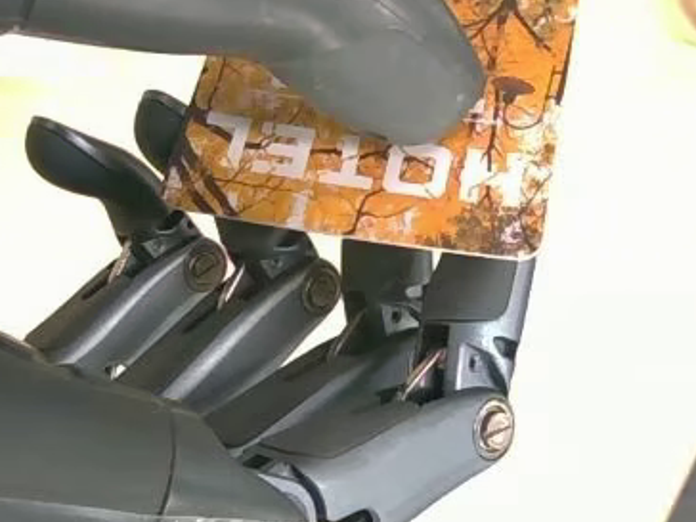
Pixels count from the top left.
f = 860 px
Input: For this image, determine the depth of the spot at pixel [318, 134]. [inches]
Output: 5 inches
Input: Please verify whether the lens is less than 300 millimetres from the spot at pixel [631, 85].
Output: No
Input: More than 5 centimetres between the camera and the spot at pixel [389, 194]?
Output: Yes
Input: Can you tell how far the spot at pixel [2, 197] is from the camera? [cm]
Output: 31 centimetres
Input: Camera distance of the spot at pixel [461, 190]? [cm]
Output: 12 centimetres
